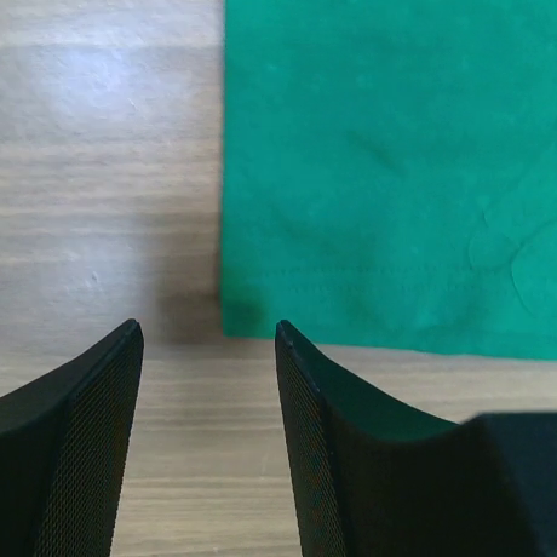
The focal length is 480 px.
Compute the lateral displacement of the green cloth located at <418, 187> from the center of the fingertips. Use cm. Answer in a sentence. Lining my fingers up with the green cloth located at <418, 187> takes a sideways move of 6.7 centimetres right.
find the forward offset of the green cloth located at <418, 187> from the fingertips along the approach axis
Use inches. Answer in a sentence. Moving straight along its axis, the tool tip reaches the level of the green cloth located at <418, 187> after 1.3 inches.
